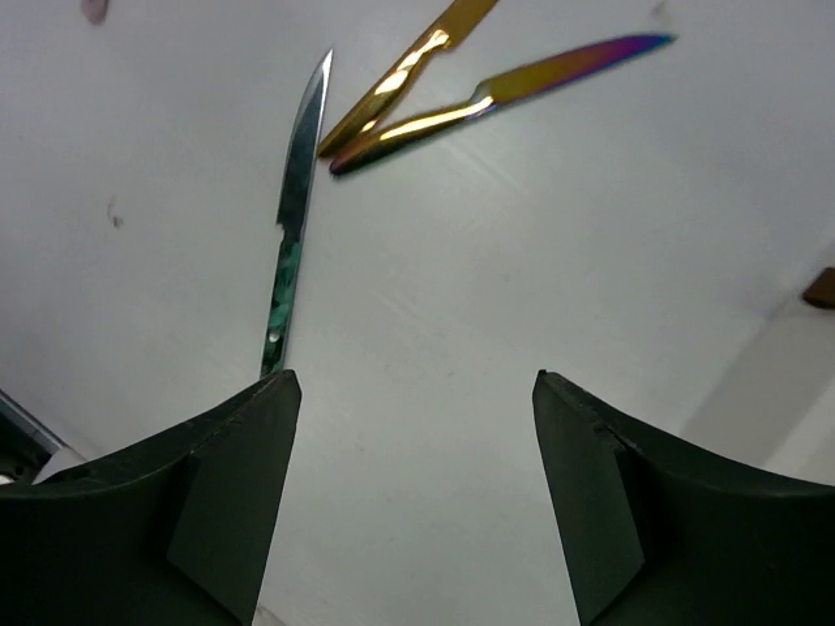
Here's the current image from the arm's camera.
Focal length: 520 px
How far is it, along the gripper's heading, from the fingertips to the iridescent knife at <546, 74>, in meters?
roughly 0.221 meters
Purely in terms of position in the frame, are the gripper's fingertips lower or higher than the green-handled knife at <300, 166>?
lower
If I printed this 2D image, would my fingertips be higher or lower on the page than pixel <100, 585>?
higher
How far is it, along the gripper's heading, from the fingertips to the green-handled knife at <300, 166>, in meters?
roughly 0.190 meters
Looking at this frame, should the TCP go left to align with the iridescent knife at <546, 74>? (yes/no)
no
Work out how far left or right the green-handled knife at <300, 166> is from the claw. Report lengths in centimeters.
left: 7.0 centimeters
